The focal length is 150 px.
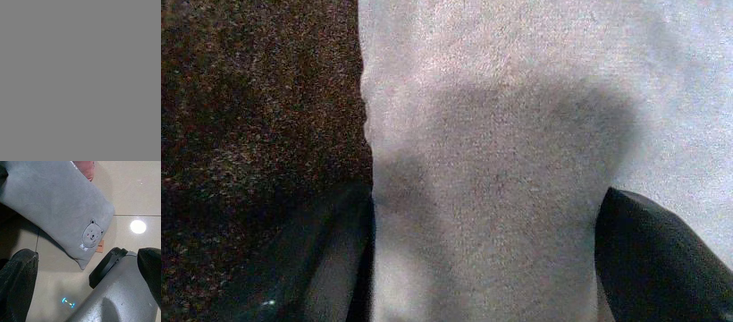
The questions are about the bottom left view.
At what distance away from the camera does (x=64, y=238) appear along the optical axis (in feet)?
1.522

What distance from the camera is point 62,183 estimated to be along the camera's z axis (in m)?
0.391

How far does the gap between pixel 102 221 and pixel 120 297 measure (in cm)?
38.0

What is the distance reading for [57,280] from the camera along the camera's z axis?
0.532 meters

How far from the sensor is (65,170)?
391 mm

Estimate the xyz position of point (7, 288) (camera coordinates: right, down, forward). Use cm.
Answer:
(-3.0, 1.9, 6.0)

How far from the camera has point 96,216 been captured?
48.3 cm

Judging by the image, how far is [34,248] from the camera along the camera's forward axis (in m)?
0.581

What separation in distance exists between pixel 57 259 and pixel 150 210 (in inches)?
16.17

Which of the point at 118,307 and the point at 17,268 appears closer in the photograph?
the point at 17,268

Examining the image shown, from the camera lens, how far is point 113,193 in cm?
64.4

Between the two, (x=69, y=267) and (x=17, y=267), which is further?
(x=69, y=267)

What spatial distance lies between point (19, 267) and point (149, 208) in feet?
2.085

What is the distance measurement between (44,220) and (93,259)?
0.761 ft

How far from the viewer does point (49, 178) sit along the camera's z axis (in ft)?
1.213

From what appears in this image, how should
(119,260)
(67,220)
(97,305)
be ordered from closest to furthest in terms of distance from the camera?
(97,305)
(119,260)
(67,220)

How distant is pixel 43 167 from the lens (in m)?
0.355

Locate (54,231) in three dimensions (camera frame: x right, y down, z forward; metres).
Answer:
(-0.078, -0.029, 0.446)

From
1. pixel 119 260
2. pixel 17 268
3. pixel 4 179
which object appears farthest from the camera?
pixel 4 179

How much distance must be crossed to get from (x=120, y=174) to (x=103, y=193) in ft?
0.437

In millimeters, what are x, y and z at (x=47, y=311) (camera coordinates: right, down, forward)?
(-111, 234, 497)

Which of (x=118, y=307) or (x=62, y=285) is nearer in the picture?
(x=118, y=307)

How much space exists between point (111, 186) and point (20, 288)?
2.169ft
